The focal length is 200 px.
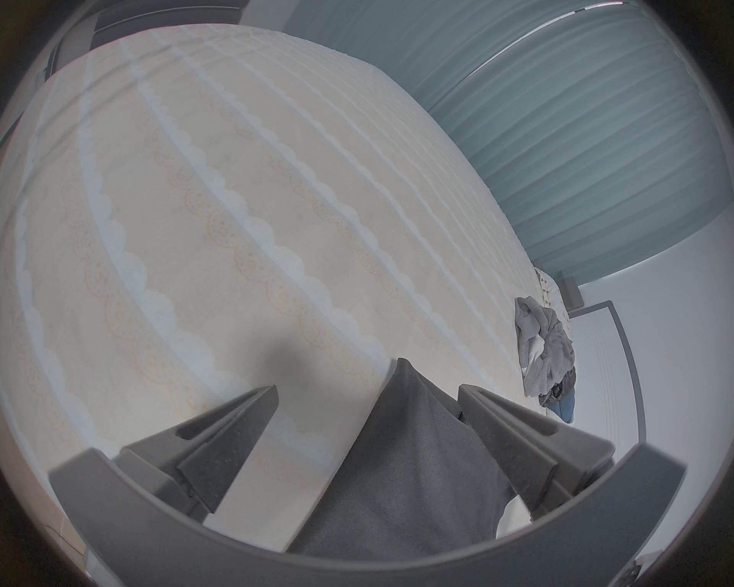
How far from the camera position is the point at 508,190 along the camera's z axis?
3.469 ft

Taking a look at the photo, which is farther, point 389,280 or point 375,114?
point 375,114

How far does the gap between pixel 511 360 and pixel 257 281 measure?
1.354 ft

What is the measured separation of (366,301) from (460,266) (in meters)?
0.19

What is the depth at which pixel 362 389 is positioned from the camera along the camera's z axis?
5.07 inches

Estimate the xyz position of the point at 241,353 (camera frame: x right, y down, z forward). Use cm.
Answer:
(-6.6, 3.2, 9.4)

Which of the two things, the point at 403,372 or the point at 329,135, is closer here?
the point at 403,372

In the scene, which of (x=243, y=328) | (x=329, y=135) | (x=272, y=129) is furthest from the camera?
(x=329, y=135)

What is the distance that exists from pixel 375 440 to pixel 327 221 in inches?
6.64

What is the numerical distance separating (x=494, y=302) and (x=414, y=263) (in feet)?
0.73

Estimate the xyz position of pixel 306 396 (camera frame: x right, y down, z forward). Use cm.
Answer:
(-3.5, 6.0, 10.6)

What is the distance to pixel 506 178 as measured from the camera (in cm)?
101.7

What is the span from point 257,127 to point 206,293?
0.551ft

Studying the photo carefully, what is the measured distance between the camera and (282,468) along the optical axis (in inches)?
3.25

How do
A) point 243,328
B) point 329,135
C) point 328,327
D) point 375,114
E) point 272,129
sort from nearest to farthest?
point 243,328
point 328,327
point 272,129
point 329,135
point 375,114

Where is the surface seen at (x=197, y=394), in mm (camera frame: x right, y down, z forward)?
(-83, 50, 73)

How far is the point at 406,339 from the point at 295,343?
0.09 m

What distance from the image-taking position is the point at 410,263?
202 millimetres

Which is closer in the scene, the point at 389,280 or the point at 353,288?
the point at 353,288

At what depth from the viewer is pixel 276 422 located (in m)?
0.09

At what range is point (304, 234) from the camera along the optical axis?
0.14 metres

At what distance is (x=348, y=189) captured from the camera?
0.18 m

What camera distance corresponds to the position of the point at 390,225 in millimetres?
203
